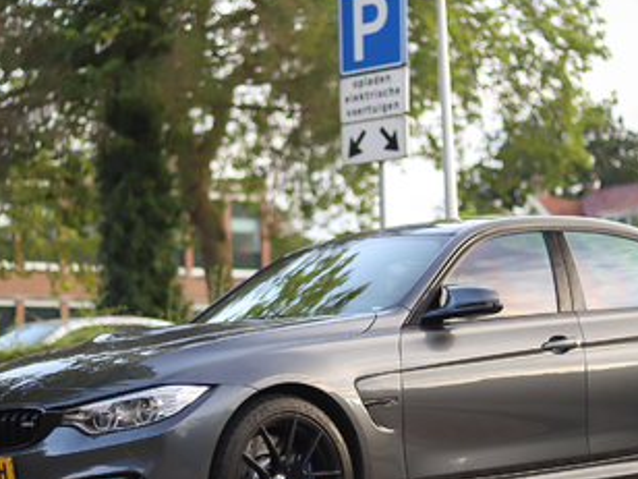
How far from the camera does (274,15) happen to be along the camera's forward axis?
2542 cm

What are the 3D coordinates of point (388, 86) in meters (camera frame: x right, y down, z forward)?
(0.57, -1.27, 12.78)

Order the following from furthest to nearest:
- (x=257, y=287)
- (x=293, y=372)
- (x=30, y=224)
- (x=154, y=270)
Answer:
(x=30, y=224), (x=154, y=270), (x=257, y=287), (x=293, y=372)

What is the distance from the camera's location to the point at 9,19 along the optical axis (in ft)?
84.6

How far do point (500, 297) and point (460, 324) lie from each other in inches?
13.2

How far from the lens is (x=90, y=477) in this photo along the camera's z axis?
21.1 feet

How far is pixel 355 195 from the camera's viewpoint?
31.2 meters

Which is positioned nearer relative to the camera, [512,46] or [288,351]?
[288,351]

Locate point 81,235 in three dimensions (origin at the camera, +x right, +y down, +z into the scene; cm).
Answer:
(-571, -10, 3711)

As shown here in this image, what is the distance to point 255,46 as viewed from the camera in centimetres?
2599

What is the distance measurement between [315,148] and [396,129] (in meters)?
16.2

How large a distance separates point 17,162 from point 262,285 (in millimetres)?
19029

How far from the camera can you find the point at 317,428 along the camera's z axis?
6.79m

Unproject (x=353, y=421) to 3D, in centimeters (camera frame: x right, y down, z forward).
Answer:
(15, 82, 693)

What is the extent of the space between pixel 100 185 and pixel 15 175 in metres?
1.71

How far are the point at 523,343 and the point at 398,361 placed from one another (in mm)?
813

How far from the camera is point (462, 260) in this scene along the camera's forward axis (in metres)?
7.78

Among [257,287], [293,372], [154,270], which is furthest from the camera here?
[154,270]

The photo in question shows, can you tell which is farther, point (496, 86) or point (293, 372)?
point (496, 86)

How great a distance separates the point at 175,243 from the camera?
28.2m

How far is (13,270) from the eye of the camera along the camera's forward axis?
4067 cm

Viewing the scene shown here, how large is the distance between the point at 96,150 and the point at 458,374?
20.8 meters
